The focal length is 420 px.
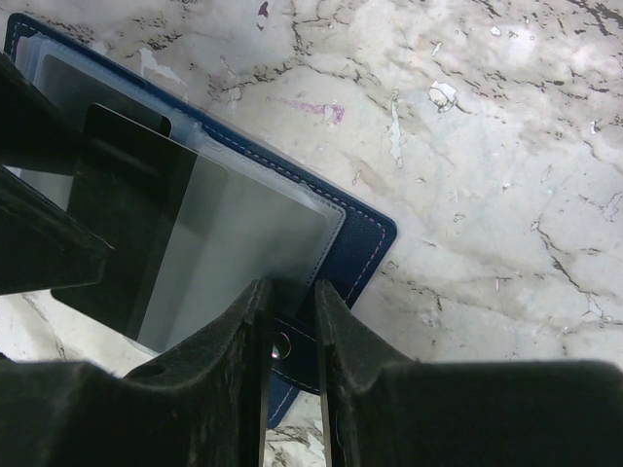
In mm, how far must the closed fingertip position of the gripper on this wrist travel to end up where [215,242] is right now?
33

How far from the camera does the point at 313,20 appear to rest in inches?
5.08

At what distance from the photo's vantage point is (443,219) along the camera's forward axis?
13.6 cm

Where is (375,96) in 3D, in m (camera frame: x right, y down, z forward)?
(0.020, -0.042, 0.131)

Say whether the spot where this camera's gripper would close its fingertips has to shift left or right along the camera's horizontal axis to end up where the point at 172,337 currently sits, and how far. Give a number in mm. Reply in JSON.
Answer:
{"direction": "left", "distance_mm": 50}

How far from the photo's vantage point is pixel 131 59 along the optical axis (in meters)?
0.149

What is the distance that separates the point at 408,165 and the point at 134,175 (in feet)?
0.309

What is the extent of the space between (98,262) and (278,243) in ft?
0.189

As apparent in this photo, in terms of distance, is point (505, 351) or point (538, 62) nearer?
point (538, 62)

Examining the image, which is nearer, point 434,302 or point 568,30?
point 568,30

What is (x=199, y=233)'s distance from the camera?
0.499ft

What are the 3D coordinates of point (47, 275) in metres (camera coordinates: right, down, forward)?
(-0.069, 0.011, 0.109)

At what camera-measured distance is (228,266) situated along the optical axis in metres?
0.154

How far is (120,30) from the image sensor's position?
147mm

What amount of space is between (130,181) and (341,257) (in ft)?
0.259

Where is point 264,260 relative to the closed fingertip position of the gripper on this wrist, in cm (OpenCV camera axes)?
(-1.0, -1.0, 0.2)

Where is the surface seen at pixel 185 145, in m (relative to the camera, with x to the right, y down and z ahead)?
(-0.043, -0.030, 0.145)

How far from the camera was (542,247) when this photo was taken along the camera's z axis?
0.426ft

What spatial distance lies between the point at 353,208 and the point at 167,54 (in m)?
0.083

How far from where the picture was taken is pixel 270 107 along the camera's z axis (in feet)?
0.461

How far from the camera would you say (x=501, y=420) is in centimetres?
3.0

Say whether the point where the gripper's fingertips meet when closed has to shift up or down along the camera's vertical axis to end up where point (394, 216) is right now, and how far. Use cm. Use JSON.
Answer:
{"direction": "up", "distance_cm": 2.5}

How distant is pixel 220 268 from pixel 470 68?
0.344 ft

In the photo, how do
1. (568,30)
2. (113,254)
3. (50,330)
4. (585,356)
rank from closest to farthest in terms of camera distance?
(568,30) → (585,356) → (113,254) → (50,330)

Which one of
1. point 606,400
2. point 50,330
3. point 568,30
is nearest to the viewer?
point 606,400

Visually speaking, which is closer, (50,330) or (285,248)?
(285,248)
